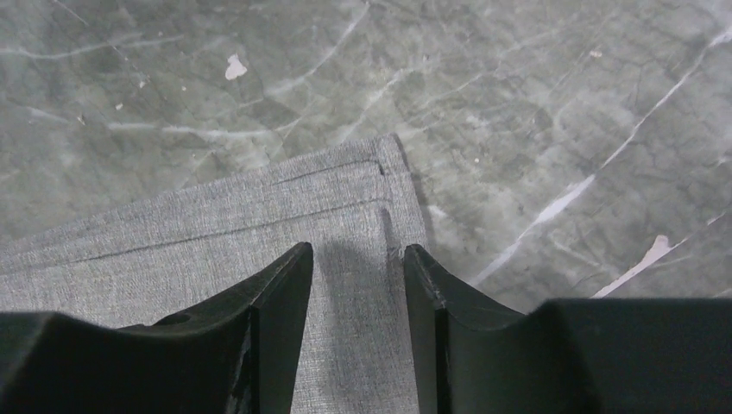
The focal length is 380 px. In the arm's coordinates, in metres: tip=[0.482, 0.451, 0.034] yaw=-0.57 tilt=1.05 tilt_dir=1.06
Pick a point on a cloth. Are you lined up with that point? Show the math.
Cloth: pixel (130, 263)
Spot straight below the gripper: (362, 253)
Offset right in the picture: about -0.107 m
Offset up in the picture: about -0.005 m
Picture right, in the arm's axes = (cos(yaw), sin(yaw)) = (cos(-0.57), sin(-0.57)) = (0.842, -0.540)
Picture up, in the arm's axes = (-sin(yaw), cos(yaw)) = (0.540, 0.842)
Move = offset right * picture right + offset up * picture up = -0.107 * (0.842, -0.540) + (-0.005) * (0.540, 0.842) = (-0.093, 0.054) m
Target = tip + move = (0.482, 0.451) + (-0.093, 0.054) = (0.389, 0.505) m
Distance to move = sqrt((-0.093)^2 + 0.054^2) = 0.108 m
Lined up (within 0.02 m)? 0.108 >= 0.02, so no
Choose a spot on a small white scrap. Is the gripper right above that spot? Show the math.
Small white scrap: pixel (237, 69)
Spot straight below the gripper: (362, 253)
Offset right in the picture: about -0.062 m
Offset up in the picture: about 0.089 m
Picture right, in the arm's axes = (cos(yaw), sin(yaw)) = (cos(-0.57), sin(-0.57)) = (0.842, -0.540)
Picture up, in the arm's axes = (-sin(yaw), cos(yaw)) = (0.540, 0.842)
Move = offset right * picture right + offset up * picture up = -0.062 * (0.842, -0.540) + 0.089 * (0.540, 0.842) = (-0.004, 0.108) m
Target = tip + move = (0.482, 0.451) + (-0.004, 0.108) = (0.478, 0.559) m
Distance to move = sqrt((-0.004)^2 + 0.108^2) = 0.108 m
Lined up (within 0.02 m)? 0.108 >= 0.02, so no
